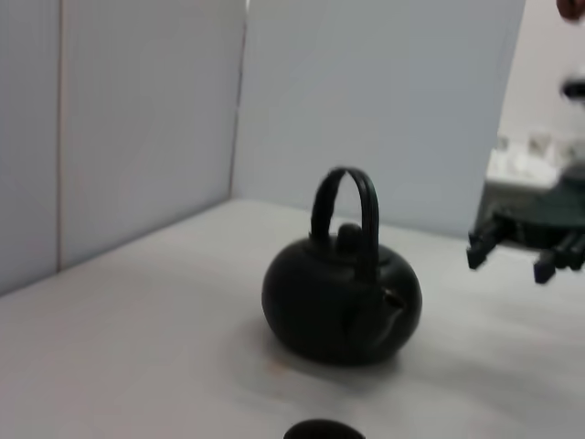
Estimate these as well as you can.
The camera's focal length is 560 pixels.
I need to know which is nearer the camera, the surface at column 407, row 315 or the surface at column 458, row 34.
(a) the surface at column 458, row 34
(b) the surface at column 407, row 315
(b) the surface at column 407, row 315
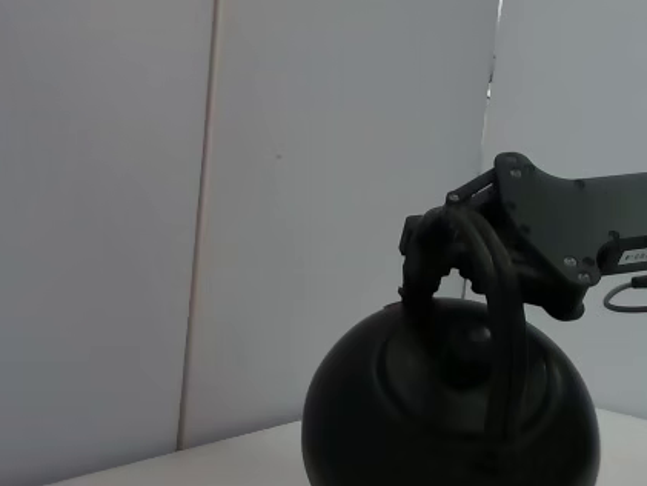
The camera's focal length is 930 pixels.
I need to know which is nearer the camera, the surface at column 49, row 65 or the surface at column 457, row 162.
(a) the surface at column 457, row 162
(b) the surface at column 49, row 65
(b) the surface at column 49, row 65
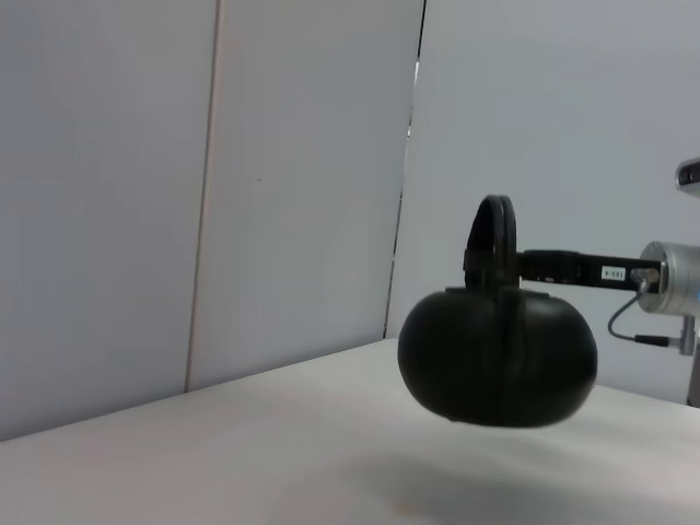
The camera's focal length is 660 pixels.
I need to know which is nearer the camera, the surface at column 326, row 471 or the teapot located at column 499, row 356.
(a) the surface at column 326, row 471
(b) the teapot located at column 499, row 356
(b) the teapot located at column 499, row 356
